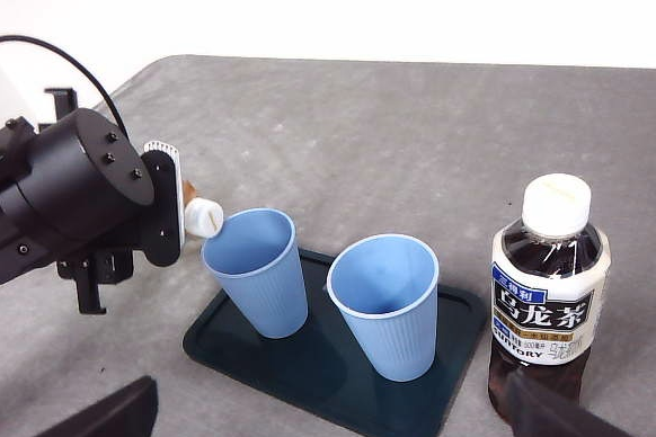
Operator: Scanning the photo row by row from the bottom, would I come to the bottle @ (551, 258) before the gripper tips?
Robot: No.
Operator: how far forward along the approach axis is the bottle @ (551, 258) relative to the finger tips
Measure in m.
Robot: 0.141 metres.
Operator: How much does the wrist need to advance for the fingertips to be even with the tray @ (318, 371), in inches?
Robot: 11.1 inches.
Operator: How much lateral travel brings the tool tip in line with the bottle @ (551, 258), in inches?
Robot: 4.4 inches right.
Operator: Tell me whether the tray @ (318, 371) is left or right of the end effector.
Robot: Left.
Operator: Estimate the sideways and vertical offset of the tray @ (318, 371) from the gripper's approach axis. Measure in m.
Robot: 0.012 metres left, 0.175 metres down.
